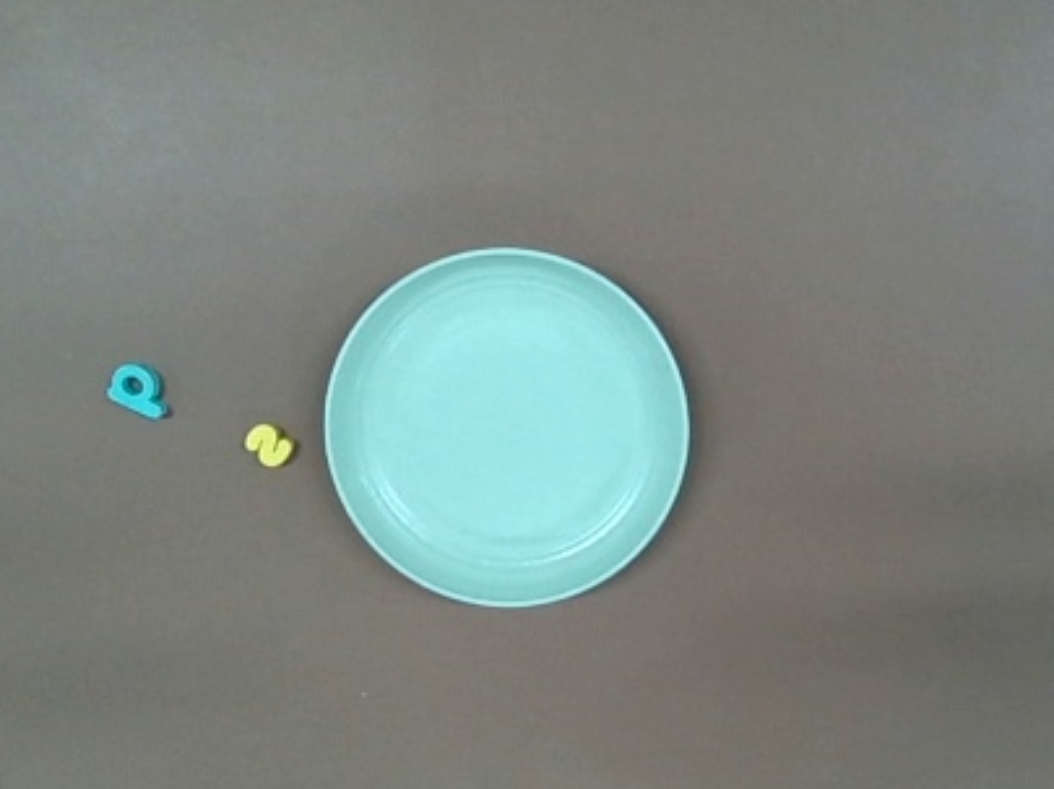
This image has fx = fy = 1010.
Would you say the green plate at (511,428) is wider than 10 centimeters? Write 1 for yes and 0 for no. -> 1
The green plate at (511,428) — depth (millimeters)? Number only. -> 567
